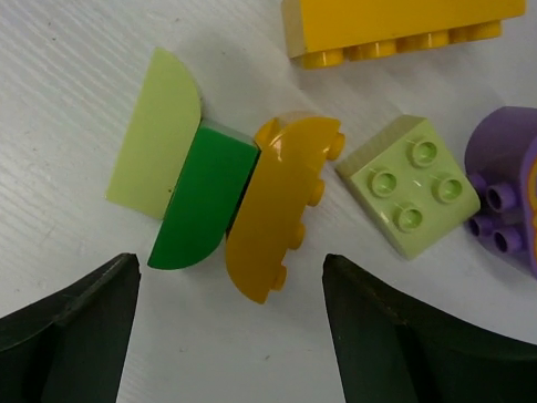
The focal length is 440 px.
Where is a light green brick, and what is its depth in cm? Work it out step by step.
Position in the image: (408, 182)
Edges: (375, 137), (447, 233)
Size in pixels = sqrt((447 - 375)^2 + (233 - 137)^2) = 120 px
True size: about 4.2 cm
Distance from the camera = focal length * true size / size in pixels = 440 * 4.2 / 120 = 15.4 cm
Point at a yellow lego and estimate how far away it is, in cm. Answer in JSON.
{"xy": [440, 1], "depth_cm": 11.9}
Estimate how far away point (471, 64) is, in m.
0.153
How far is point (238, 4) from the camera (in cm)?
14.6
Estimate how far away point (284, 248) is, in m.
0.136
